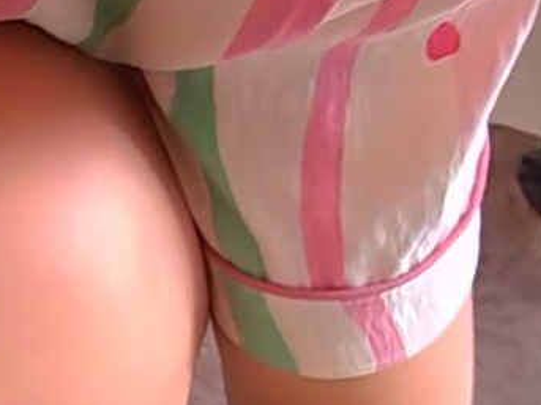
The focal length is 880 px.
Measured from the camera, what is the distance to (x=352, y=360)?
24.8cm

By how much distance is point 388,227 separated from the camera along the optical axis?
0.220 metres

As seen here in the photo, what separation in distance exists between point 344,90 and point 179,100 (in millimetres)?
41

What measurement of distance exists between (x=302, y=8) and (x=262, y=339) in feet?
0.370

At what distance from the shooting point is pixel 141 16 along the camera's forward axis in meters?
0.196

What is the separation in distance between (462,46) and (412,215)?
42 millimetres

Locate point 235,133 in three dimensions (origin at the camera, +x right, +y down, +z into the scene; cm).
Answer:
(-0.9, -1.7, 21.3)

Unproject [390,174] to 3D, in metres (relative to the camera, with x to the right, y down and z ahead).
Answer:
(0.029, -0.007, 0.214)

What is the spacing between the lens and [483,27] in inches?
7.89

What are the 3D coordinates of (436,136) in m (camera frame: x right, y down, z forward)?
(0.039, -0.016, 0.212)

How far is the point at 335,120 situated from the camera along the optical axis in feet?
0.690

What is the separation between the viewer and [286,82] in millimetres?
204

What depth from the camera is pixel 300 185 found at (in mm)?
217

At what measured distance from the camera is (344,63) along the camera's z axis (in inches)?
8.08

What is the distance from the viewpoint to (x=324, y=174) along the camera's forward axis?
21.5 centimetres

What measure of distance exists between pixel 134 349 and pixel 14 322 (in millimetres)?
32
